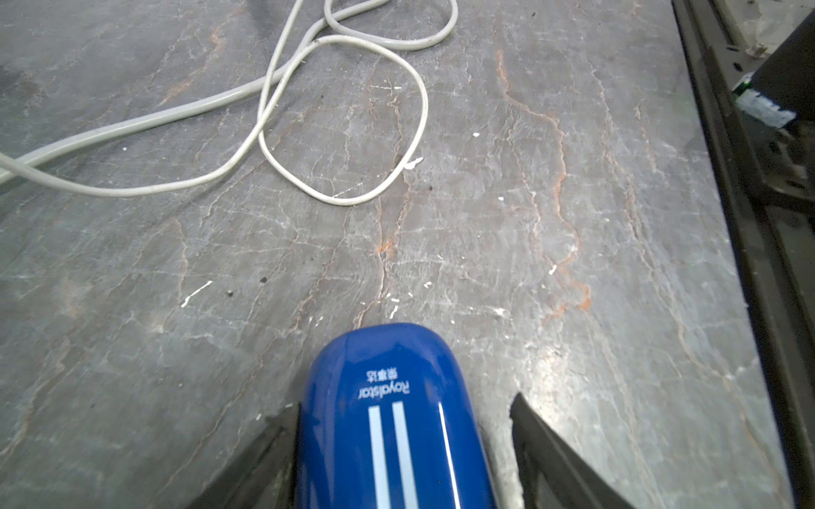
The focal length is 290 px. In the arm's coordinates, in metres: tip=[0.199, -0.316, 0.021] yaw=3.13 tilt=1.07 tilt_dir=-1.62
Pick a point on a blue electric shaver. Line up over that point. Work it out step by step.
Blue electric shaver: pixel (387, 423)
Where the gripper would land: (405, 418)
Error right in the image ≈ -0.006 m
Error up in the image ≈ -0.003 m
Image right, in the arm's axes = (cos(yaw), sin(yaw)) = (cos(3.13), sin(3.13)) = (-1.000, 0.012)
Image up, in the arm's axes = (-sin(yaw), cos(yaw)) = (-0.012, -1.000)
Move = error right * image right + error up * image up = -0.006 * (-1.000, 0.012) + (-0.003) * (-0.012, -1.000) = (0.006, 0.003) m
New position = tip + move = (0.199, -0.316) + (0.006, 0.003) = (0.205, -0.313) m
Length of the move = sqrt(0.006^2 + 0.003^2) = 0.007 m
Lined up before the move (within 0.02 m)? 0.007 < 0.02, so yes
